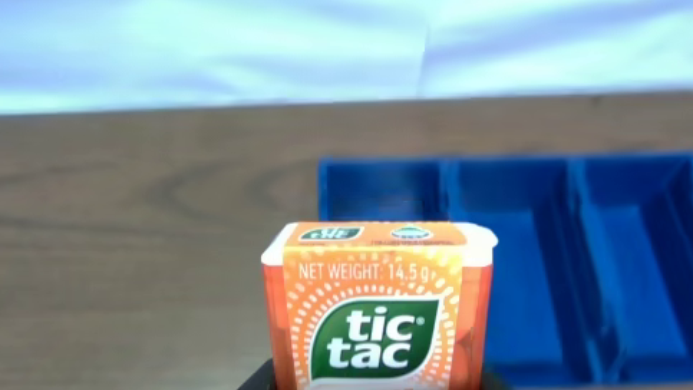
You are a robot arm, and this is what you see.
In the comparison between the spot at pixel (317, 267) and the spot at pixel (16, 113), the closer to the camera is the spot at pixel (317, 267).
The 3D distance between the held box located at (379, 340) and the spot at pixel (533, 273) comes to 354 millimeters.
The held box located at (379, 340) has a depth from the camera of 75 millimeters.
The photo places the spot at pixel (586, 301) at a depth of 325 millimeters.
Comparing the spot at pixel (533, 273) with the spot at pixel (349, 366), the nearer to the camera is the spot at pixel (349, 366).
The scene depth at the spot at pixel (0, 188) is 443 millimeters.
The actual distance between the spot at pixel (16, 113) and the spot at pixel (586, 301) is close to 554 millimeters.
